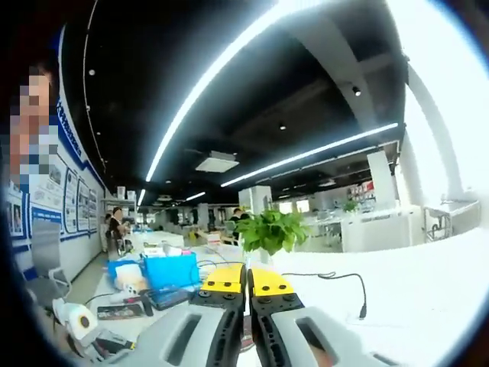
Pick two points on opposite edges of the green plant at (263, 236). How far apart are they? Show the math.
True size ≈ 28.9 cm
Endpoints: (243, 244), (300, 222)
Size in the image = √((300 − 243)² + (244 − 222)²) = 61 px
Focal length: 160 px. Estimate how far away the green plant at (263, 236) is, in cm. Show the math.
Depth = focal length × true size ÷ size in the image = 160 × 28.9 ÷ 61 = 75.8 cm
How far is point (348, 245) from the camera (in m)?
0.85
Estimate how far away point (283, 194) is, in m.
5.74
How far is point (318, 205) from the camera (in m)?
5.27
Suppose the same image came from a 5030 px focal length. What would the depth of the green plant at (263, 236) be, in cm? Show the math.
Depth = focal length × true size ÷ size in the image = 5030 × 28.9 ÷ 61 = 2383.1 cm
